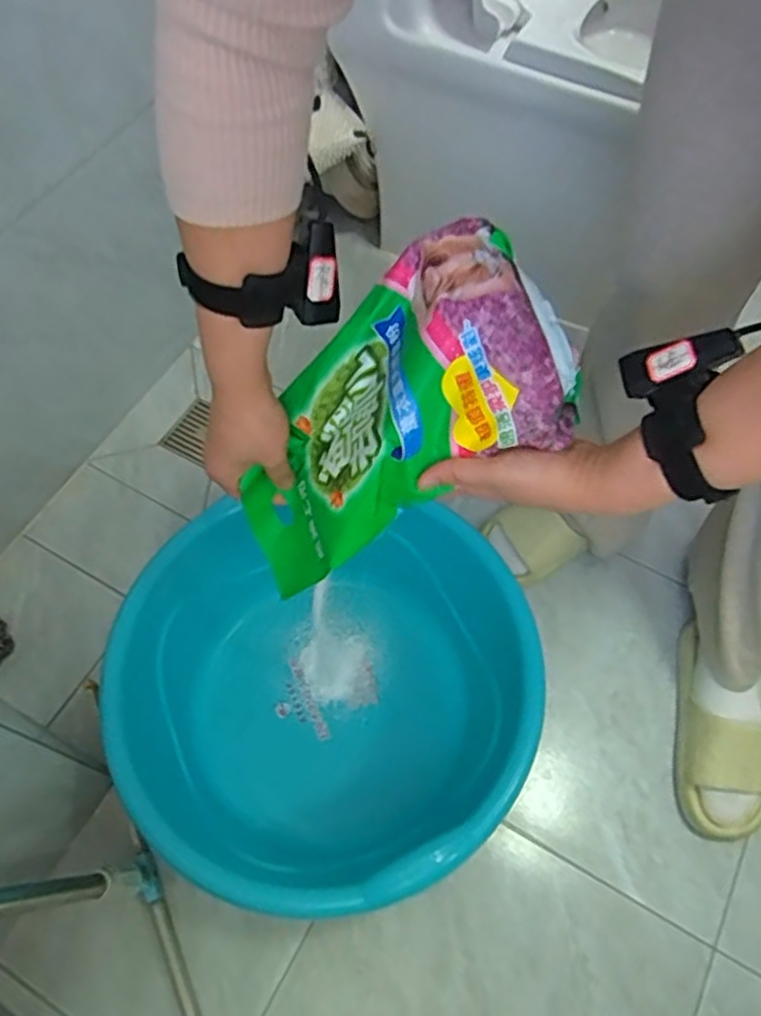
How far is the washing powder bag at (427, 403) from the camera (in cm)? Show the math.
Edge pixels: (239, 495), (557, 319)
Real span ≈ 27.5 cm
Span in pixels = √((557 − 239)² + (495 − 319)²) = 363 px
Focal length ≈ 710 px
Depth = focal length × real span ÷ span in pixels = 710 × 27.5 ÷ 363 = 53.8 cm
